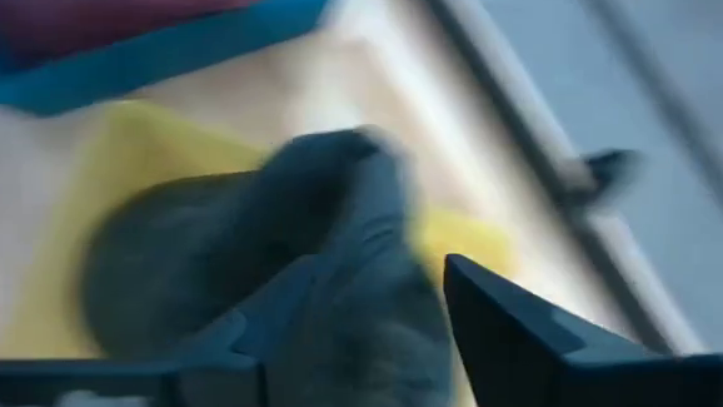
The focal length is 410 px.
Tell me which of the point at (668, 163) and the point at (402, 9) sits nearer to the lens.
the point at (402, 9)

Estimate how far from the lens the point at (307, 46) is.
~31.9cm

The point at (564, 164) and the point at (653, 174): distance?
~127.6cm

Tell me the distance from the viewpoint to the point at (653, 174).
~133.2cm

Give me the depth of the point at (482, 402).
~8.5cm

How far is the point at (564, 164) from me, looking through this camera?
~32.6cm

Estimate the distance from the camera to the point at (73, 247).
~26.9cm

